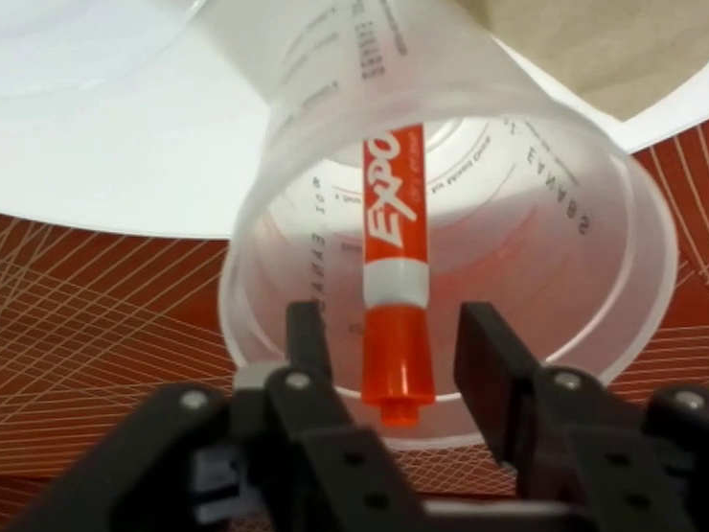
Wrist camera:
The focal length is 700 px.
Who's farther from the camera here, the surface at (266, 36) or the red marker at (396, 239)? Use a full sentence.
Measured from the camera, the farther of the surface at (266, 36) and the red marker at (396, 239) is the surface at (266, 36).
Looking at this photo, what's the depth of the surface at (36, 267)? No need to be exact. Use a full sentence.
The surface at (36, 267) appears at a camera distance of 0.58 meters.
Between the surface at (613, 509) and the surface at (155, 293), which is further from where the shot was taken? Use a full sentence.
Of the pair the surface at (155, 293) and the surface at (613, 509), the one farther out is the surface at (155, 293).
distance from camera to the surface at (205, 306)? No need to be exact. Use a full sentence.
The scene depth at the surface at (205, 306) is 0.63 meters.
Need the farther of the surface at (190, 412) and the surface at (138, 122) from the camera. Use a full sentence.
Comparing how far the surface at (190, 412) and the surface at (138, 122) are from the camera, the farther is the surface at (138, 122).
